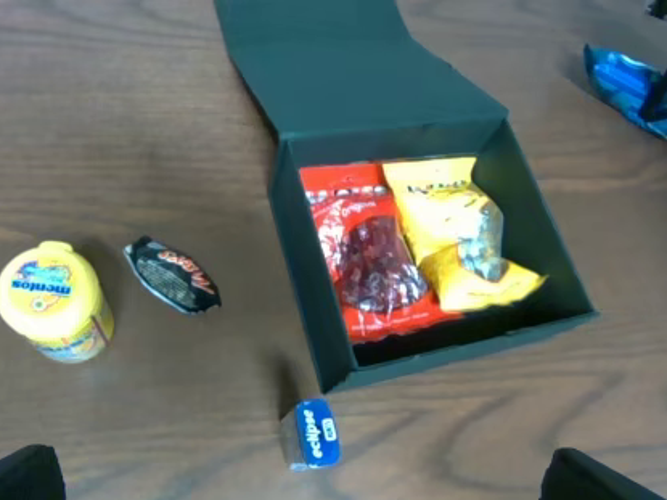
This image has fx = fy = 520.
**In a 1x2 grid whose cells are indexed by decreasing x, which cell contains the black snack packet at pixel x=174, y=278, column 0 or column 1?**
column 1

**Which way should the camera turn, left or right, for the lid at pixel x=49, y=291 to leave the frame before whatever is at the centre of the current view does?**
right

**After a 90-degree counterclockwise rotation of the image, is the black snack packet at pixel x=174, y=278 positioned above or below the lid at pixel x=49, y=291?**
above

